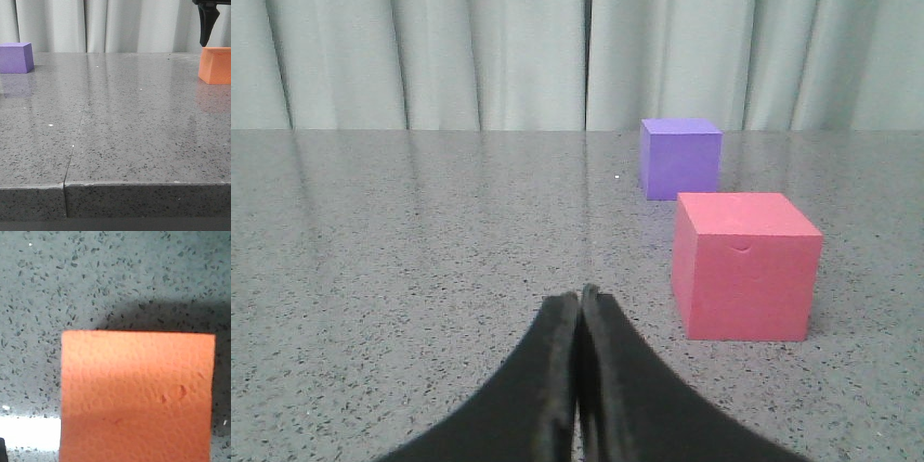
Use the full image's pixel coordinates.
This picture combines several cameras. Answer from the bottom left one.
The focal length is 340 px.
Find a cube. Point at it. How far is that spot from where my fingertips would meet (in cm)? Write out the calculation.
Where the fingertips would meet: at (133, 460), depth ≈ 11.7 cm
Cube: at (137, 407), depth ≈ 13.3 cm
Forward = object depth - fingertip depth = 13.3 - 11.7 = 1.6 cm
Right of the fingertips ≈ 0.2 cm
Down from the fingertips ≈ -1.6 cm
Straight-line distance = √(forward² + right² + down²) = √(1.6² + 0.2² + (-1.6)²) = 2.3 cm
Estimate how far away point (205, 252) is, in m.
0.189
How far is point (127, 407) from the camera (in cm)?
13.3
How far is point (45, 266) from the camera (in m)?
0.191
